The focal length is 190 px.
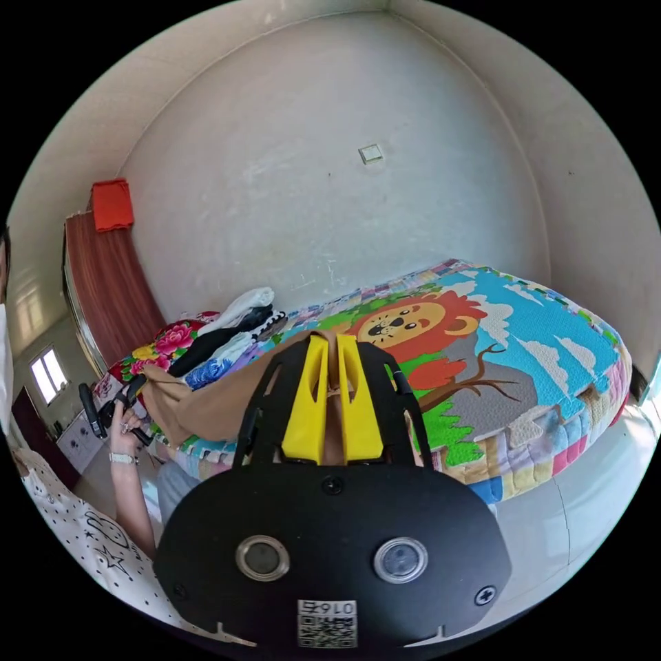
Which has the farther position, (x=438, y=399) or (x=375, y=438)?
(x=438, y=399)

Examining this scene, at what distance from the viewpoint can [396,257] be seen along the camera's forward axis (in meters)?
1.074

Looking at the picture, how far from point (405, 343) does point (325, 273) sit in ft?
2.859

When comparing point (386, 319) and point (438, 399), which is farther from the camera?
point (386, 319)

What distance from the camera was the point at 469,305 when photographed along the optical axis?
0.458 metres

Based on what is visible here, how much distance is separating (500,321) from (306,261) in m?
1.080

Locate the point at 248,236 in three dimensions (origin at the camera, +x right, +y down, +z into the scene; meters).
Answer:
(-0.569, -0.656, 1.117)

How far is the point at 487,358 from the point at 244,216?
4.659 ft

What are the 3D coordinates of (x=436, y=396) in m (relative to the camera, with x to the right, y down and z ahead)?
(0.164, 0.097, 0.273)

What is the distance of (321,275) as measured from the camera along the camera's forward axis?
1.191m

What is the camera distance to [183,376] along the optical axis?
69.7 centimetres

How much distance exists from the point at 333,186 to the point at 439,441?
1240 mm

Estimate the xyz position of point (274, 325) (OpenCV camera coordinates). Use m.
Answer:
(-0.351, -0.060, 1.106)

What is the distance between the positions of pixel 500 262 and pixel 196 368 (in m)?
1.830

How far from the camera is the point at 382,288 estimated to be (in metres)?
1.026

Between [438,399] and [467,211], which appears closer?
[438,399]

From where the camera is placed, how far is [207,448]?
0.388m

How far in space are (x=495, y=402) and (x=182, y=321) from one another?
166.0cm

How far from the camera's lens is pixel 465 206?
859 mm

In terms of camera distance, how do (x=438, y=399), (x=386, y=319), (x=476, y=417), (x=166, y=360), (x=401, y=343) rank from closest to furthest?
(x=476, y=417)
(x=438, y=399)
(x=401, y=343)
(x=386, y=319)
(x=166, y=360)

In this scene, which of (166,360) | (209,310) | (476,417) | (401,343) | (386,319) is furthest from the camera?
(209,310)

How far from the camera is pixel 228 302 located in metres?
1.341

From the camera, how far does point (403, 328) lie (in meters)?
0.513
